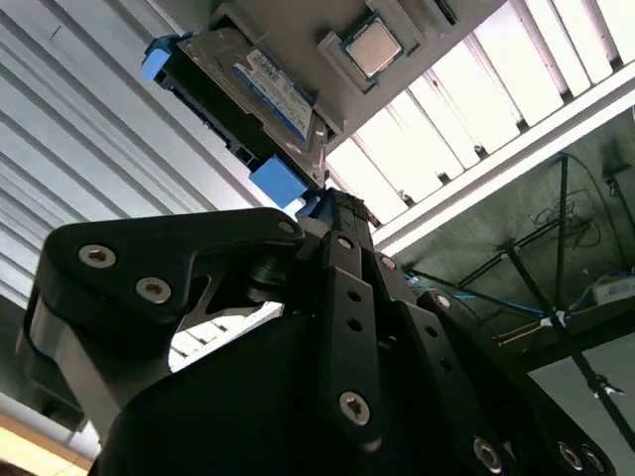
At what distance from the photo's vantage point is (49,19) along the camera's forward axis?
32.0 centimetres

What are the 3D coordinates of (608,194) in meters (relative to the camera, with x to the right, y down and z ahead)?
(0.953, -0.134, 1.265)

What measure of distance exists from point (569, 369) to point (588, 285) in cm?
37.5

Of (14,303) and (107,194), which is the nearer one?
(107,194)

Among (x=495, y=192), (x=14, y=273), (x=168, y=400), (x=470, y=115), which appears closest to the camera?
(x=168, y=400)

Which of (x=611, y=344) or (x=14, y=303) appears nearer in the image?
(x=14, y=303)

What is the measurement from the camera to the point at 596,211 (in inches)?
51.20

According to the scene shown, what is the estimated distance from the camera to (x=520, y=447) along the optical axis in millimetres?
82

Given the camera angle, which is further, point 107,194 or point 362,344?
point 107,194

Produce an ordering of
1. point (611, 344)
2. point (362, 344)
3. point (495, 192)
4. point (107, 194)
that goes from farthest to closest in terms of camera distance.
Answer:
point (611, 344)
point (495, 192)
point (107, 194)
point (362, 344)

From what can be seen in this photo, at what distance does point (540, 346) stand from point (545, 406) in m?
1.817

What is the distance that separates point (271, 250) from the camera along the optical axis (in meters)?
0.105

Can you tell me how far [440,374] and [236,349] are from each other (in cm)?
4.1

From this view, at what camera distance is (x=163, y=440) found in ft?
0.173

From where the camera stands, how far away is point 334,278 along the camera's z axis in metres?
0.095

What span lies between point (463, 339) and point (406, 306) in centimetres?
1.9

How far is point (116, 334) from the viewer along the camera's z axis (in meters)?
0.069

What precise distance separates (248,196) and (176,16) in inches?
6.61

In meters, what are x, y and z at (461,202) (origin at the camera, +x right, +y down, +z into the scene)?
(0.144, -0.033, 0.388)

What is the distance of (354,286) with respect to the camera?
0.097 m

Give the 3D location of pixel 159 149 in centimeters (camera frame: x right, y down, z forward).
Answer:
(-15.0, -8.3, 37.6)

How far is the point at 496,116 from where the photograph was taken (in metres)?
0.345

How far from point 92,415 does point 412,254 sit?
141.6cm
